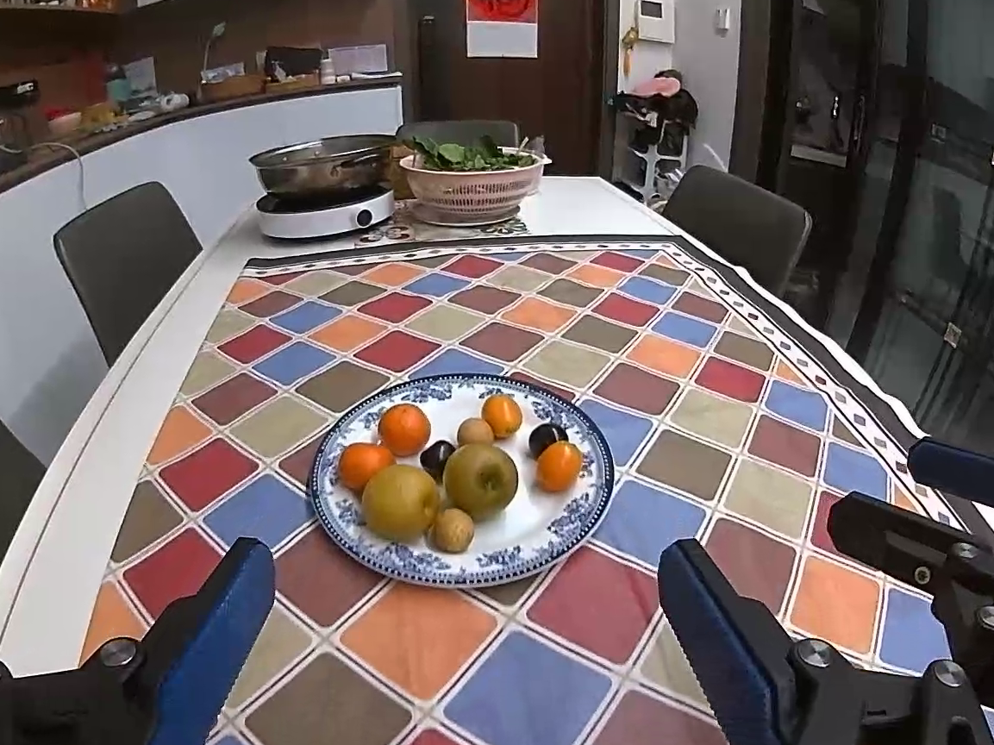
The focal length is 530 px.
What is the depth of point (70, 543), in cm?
32.1
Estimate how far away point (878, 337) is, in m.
1.248
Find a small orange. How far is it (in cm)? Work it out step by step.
Position in the image: (403, 427)
Edges: (386, 411), (423, 447)
Apparent size = √((423 − 386)² + (447 − 411)²) = 52 px
True size ≈ 3.9 cm
Distance = focal length × true size / apparent size = 530 × 3.9 / 52 = 39.8 cm
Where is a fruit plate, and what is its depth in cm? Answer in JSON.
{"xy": [537, 529], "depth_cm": 33.8}
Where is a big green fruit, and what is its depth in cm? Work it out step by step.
Position in the image: (479, 474)
Edges: (453, 453), (506, 506)
Apparent size = √((506 − 453)² + (506 − 453)²) = 75 px
True size ≈ 4.8 cm
Distance = focal length × true size / apparent size = 530 × 4.8 / 75 = 33.9 cm
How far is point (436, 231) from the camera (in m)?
0.860
